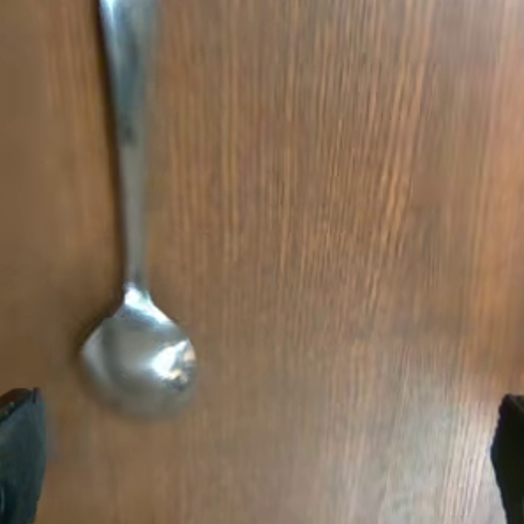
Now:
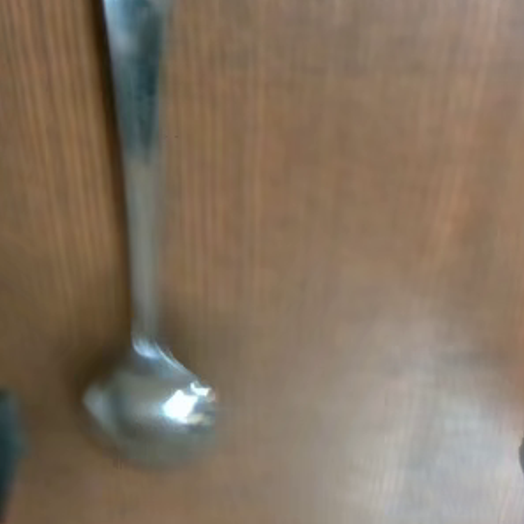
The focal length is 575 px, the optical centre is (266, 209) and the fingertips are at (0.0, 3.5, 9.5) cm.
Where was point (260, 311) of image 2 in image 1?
[235, 274]
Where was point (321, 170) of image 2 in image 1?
[285, 147]
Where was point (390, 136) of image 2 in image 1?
[345, 119]
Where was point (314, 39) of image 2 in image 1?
[277, 37]
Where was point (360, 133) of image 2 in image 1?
[318, 116]
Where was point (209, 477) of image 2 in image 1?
[189, 431]
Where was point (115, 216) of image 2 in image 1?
[111, 184]
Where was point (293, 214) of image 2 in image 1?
[262, 187]
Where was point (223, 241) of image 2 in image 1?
[203, 210]
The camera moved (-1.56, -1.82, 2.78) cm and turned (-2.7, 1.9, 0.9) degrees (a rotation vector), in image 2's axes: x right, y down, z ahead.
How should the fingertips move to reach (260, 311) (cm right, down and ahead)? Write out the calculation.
Match in image 1: (235, 274)
Lens distortion: small
Corrected for the turn = (235, 274) rotated by (2.7, -1.9, -0.9) degrees = (217, 247)
Parallax in y = 247 − 311 = -64 px
Pixels from centre = 247 − 209 = 38 px
Depth = (focal length × move down − pixels from centre × move ahead) / parallax = (575 × (-1.82) − 38 × 2.78) / (-64) = (-1046.5 − 105.64) / (-64) = -1152.14 / (-64) = 18.0 cm
Right of the camera = (x − centre x) × depth / focal length = (260 − 266) × 18.0 / 575 = -0.2 cm
Down from the camera = (y − centre y) × depth / focal length = (311 − 209) × 18.0 / 575 = 3.2 cm
Offset = (right, down, depth) − fingertips = (-0.2, 3.2, 18.0) − (0.0, 3.5, 9.5) = (-0.2, -0.3, 8.5) cm
Between the fingers? no
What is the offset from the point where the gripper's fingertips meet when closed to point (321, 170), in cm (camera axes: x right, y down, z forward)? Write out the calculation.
Match in image 1: (285, 147)
Lens distortion: small
Corrected for the turn = (285, 147) rotated by (2.7, -1.9, -0.9) degrees = (265, 119)
Parallax in x = 265 − 321 = -56 px
Pixels from centre = 265 − 266 = -1 px
Depth = (focal length × move right − pixels from centre × move ahead) / parallax = (575 × (-1.56) − (-1) × 2.78) / (-56) = (-897 − (-2.78)) / (-56) = -894.22 / (-56) = 16.0 cm
Right of the camera = (x − centre x) × depth / focal length = (321 − 266) × 16.0 / 575 = 1.5 cm
Down from the camera = (y − centre y) × depth / focal length = (170 − 209) × 16.0 / 575 = -1.1 cm
Offset = (right, down, depth) − fingertips = (1.5, -1.1, 16.0) − (0.0, 3.5, 9.5) = (1.5, -4.6, 6.5) cm
Between the fingers? no
